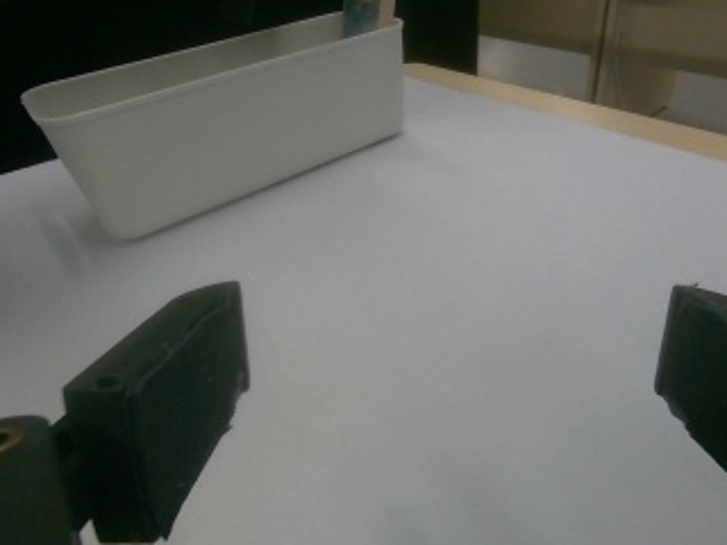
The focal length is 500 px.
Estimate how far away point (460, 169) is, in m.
0.40
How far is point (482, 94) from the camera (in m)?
0.57
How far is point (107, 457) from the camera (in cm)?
6.0
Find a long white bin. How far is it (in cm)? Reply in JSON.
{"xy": [178, 130], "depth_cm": 33.1}
